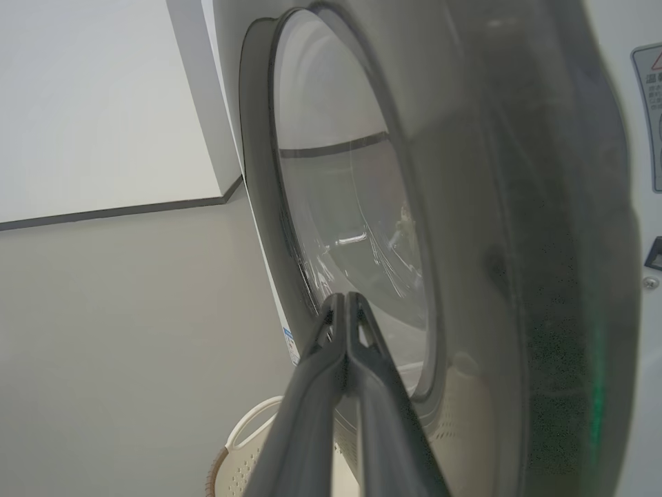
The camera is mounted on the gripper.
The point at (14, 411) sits 64.8 centimetres from the camera.
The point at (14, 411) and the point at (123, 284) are 43.4 centimetres apart.
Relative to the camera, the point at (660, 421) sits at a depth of 20.0 centimetres.
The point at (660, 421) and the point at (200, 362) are 72.9 centimetres apart.
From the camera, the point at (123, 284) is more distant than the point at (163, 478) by 50.2 centimetres.
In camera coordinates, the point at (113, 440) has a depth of 58.5 centimetres.
